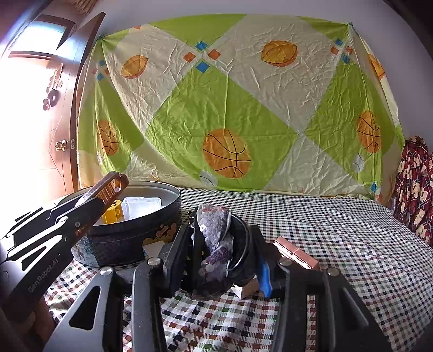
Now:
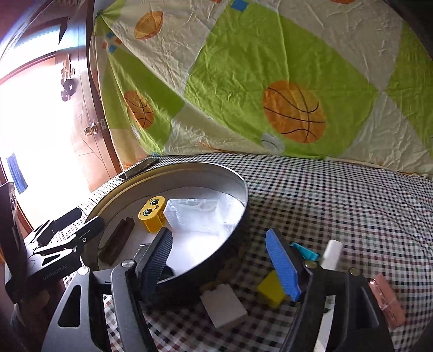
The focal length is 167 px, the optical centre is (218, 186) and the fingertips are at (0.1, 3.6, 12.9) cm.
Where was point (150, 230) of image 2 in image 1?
[107, 221]
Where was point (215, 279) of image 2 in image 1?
[154, 238]
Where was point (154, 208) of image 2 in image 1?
[113, 205]
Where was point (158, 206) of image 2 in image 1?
[116, 204]
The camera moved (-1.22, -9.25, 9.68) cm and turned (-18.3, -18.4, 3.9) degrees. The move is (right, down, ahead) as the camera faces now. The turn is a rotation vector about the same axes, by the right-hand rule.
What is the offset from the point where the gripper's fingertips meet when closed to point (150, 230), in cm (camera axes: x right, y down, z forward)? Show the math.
In image 1: (107, 221)
Lens distortion: too large to triangulate
Estimated depth ~ 25.6 cm
Right of the camera ~ -11.4 cm
Down from the camera ~ 7.4 cm
From the fingertips = (right, down, depth) - fingertips = (-11.4, 7.4, 25.6) - (0.1, 3.6, 12.9) = (-11.5, 3.8, 12.7) cm
Between the fingers? no
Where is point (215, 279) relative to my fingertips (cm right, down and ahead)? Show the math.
In image 1: (154, 238)
Lens distortion: significant, but it mostly cancels in the depth
With the camera's turn undone = (154, 238) rotated by (18.3, 18.4, -3.9) degrees = (214, 183)
Shift in y = 183 - 279 = -96 px
Pixels from centre = 183 - 186 = -3 px
Depth = (focal length * move down - pixels from centre * move ahead) / shift = (167 * (-9.25) - (-3) * 9.68) / (-96) = (-1544.75 - (-29.04)) / (-96) = -1515.71 / (-96) = 15.8 cm
Right of the camera ~ -0.3 cm
Down from the camera ~ 10.0 cm
From the fingertips = (right, down, depth) - fingertips = (-0.3, 10.0, 15.8) - (0.1, 3.6, 12.9) = (-0.4, 6.4, 2.9) cm
Between the fingers? no
